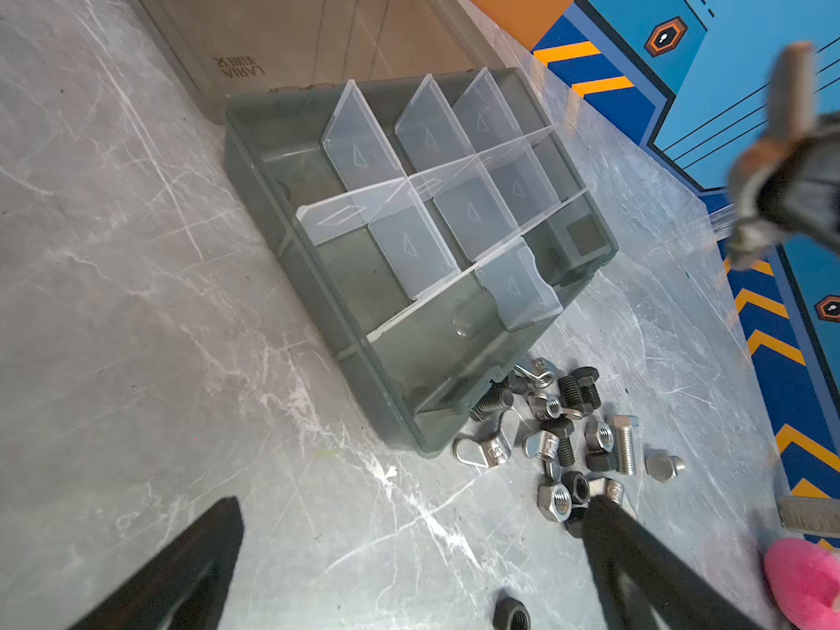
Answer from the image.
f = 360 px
**Which way should the end effector shift to line up with the plain silver nut at 553,496, left or right?**
right

**Question for the scene: gripper goes 27 centimetres ahead in its facing direction — is the plain silver nut at 553,496 still beyond it?**
No

